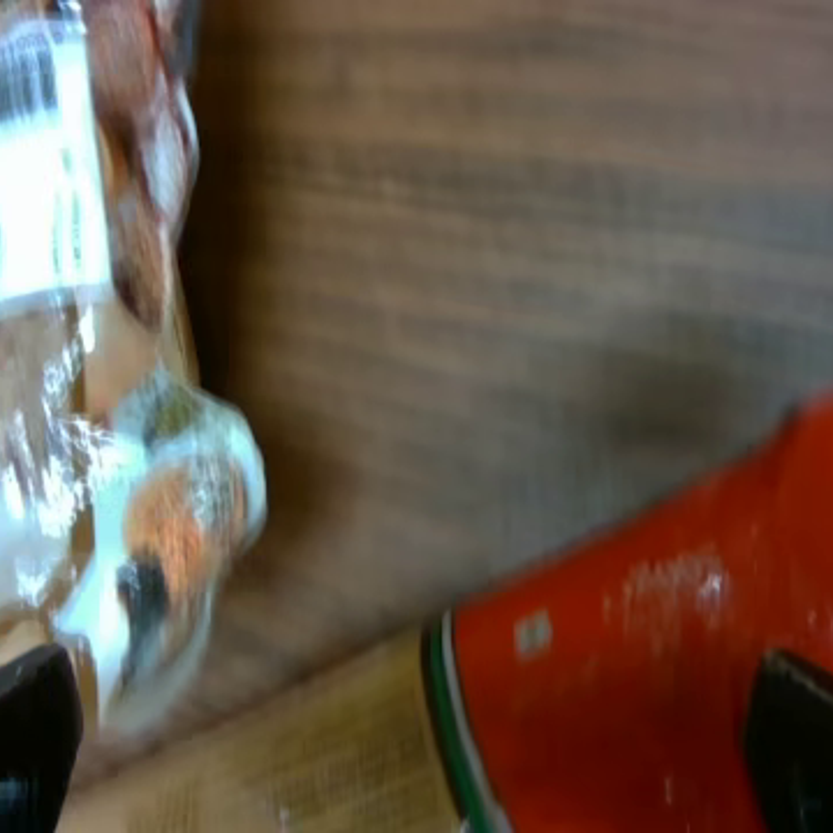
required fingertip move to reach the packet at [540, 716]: Right: 0.7 in / down: 0.3 in / forward: 0.1 in
